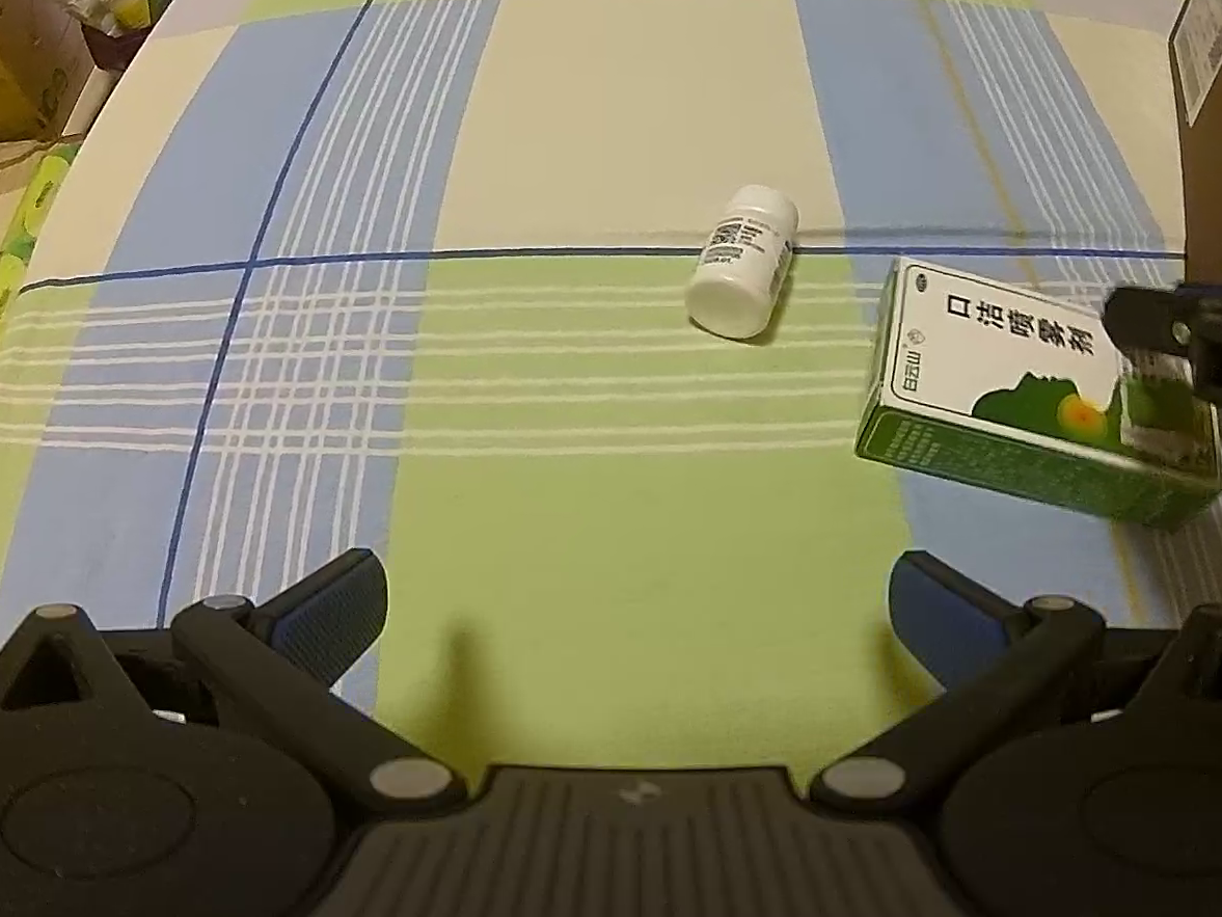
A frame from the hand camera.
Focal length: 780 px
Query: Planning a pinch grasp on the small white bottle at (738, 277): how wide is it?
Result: About 0.026m.
